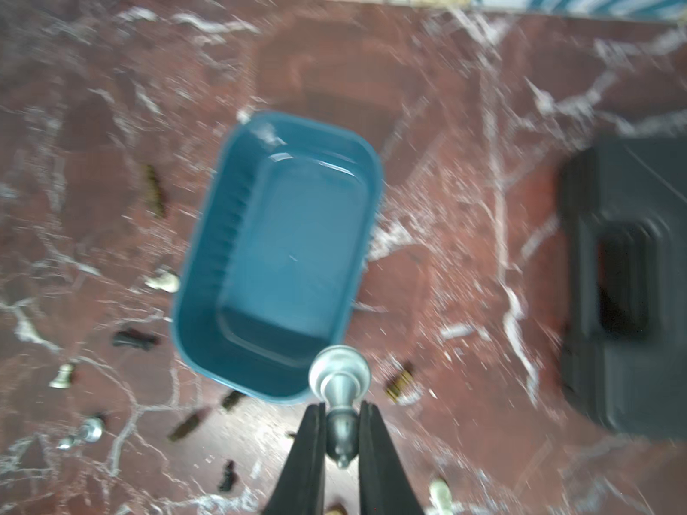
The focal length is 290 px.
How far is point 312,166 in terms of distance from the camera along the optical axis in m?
0.335

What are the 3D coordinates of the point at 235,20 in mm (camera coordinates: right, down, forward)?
(-139, -284, 364)

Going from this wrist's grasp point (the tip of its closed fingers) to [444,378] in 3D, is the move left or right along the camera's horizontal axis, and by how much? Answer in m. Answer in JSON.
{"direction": "right", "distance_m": 0.108}

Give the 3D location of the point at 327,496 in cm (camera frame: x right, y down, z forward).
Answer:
(-1.8, 24.2, 31.7)

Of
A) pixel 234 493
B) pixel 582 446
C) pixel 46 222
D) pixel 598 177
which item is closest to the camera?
pixel 598 177

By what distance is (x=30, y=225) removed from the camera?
1.244ft

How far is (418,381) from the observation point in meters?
0.314

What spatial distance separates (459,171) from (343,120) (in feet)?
0.471

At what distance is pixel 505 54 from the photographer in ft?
1.064

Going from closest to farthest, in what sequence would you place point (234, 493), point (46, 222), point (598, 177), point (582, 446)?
point (598, 177)
point (582, 446)
point (234, 493)
point (46, 222)

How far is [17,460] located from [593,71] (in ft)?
2.630

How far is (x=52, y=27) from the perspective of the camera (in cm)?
39.6

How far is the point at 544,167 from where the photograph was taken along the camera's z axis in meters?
0.313

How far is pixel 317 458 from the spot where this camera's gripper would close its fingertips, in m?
0.025

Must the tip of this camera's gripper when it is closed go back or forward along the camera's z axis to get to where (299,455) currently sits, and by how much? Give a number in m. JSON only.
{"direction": "back", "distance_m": 0.024}

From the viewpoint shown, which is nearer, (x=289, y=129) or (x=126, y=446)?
(x=289, y=129)

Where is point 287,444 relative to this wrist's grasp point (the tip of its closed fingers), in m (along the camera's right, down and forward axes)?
(-0.062, 0.145, 0.229)

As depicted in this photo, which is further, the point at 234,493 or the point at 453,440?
the point at 234,493

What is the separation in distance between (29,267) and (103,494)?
0.284 meters

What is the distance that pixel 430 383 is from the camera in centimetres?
31.3

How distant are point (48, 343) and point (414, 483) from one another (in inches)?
18.56

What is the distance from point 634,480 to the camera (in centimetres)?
28.6

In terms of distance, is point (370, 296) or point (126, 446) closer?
point (370, 296)

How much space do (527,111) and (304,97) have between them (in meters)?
0.253

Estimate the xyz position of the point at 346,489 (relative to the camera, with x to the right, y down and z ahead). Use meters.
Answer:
(0.003, 0.233, 0.315)

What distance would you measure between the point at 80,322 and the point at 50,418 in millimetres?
115

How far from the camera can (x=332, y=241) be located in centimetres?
32.8
